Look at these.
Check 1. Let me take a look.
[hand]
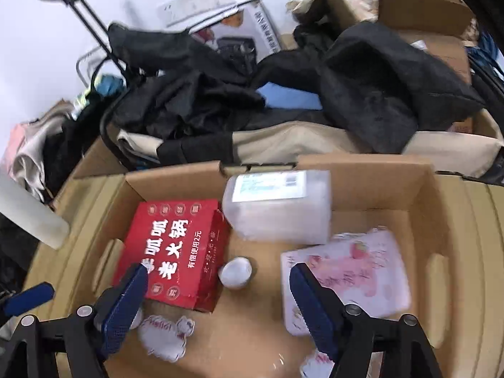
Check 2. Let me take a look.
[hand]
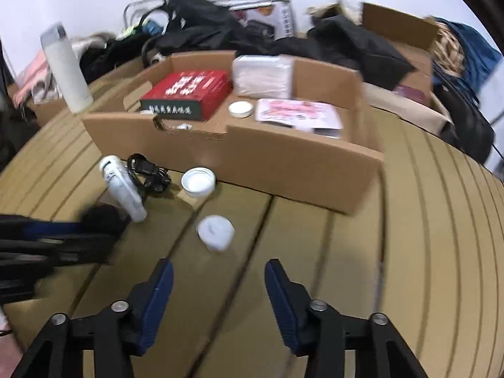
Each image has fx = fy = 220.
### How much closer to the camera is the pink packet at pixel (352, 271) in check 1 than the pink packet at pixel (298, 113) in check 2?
0.096 m.

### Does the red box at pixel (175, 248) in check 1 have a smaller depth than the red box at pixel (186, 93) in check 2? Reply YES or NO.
YES.

